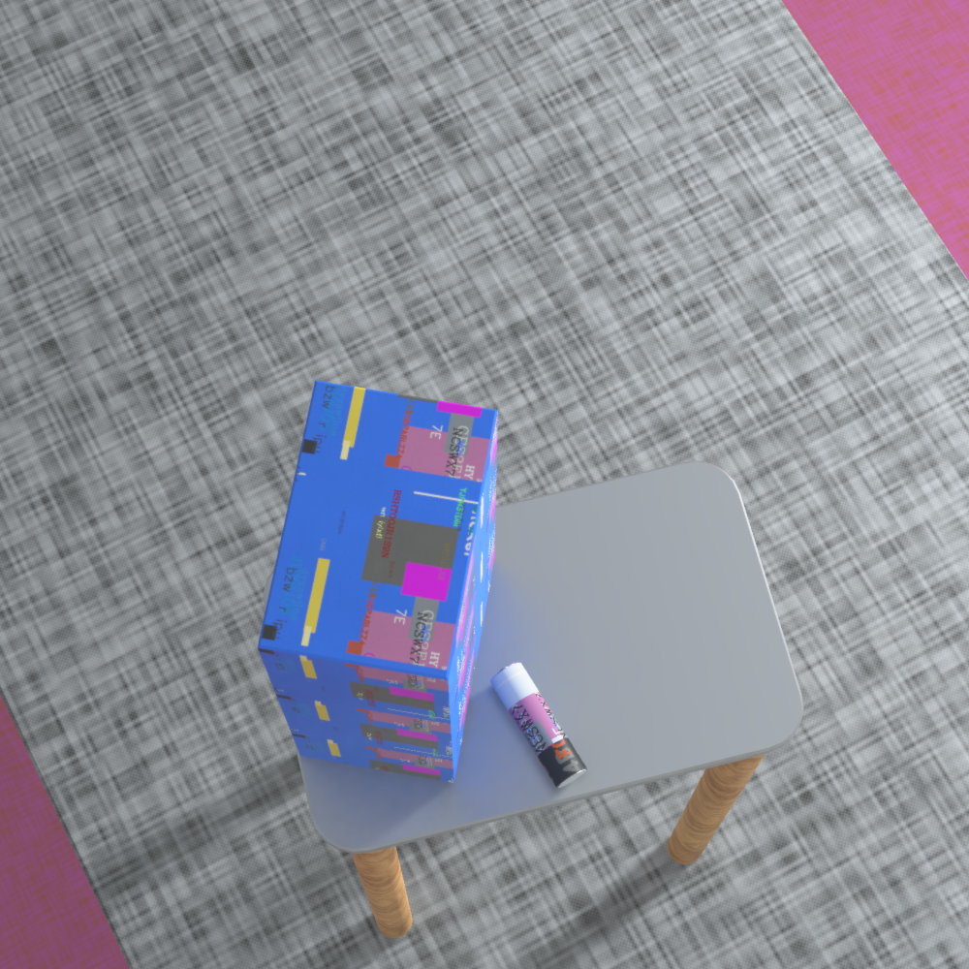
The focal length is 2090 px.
d(the battery at pixel column 538, row 725, the box at pixel column 383, row 578): 0.167m
d(the spot at column 805, row 668, the spot at column 387, row 912): 0.288m
d(the spot at column 290, row 585, the spot at column 491, row 403): 0.548m
d(the spot at column 638, row 723, the spot at column 683, row 842): 0.258m
the battery at pixel column 538, row 725 depth from viewpoint: 0.815m
the box at pixel column 383, row 578 distance to camera: 0.670m
the spot at column 638, row 723 distance from lens: 0.830m
